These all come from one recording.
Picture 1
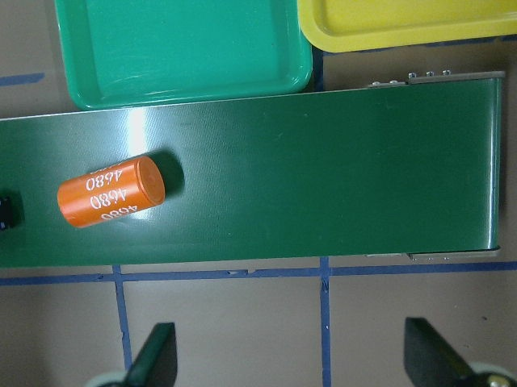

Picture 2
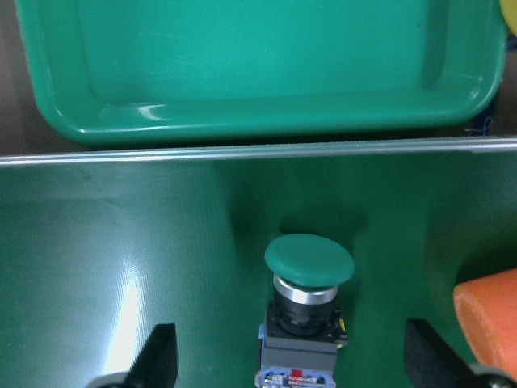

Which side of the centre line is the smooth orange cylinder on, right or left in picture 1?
Left.

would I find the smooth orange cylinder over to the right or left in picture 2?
Right.

